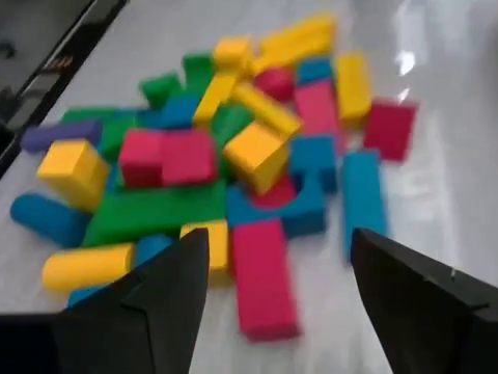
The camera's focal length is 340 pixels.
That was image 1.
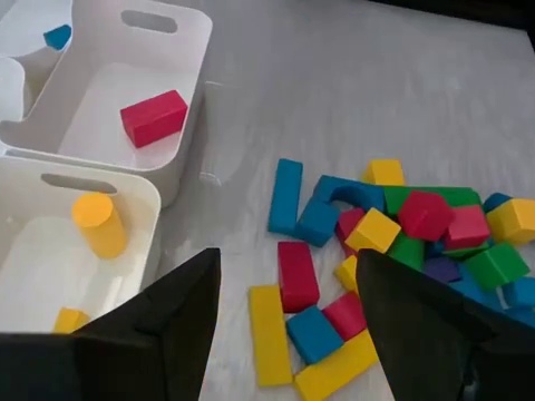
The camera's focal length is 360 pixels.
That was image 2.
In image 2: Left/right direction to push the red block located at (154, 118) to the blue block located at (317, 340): right.
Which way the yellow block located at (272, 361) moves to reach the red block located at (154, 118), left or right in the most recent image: left.
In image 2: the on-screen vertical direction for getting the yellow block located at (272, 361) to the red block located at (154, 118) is up
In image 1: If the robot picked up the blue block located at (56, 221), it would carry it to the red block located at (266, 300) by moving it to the right in the frame.
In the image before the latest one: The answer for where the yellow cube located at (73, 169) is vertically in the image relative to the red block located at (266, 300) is up.
